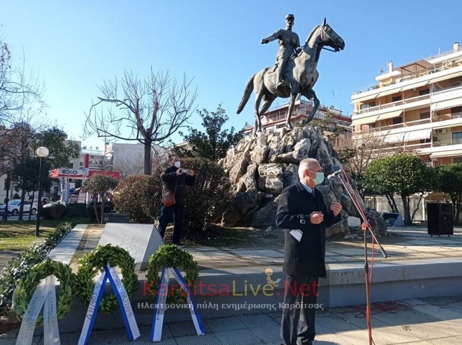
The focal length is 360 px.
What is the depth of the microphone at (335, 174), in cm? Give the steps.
Opposite edges: (327, 178), (342, 170)
Real size across the line of sight ≈ 16.3 cm
Size in pixels = sqrt((342 - 327)^2 + (178 - 170)^2) = 17 px
Distance from the camera = focal length * real size / size in pixels = 360 * 16.3 / 17 = 345.2 cm
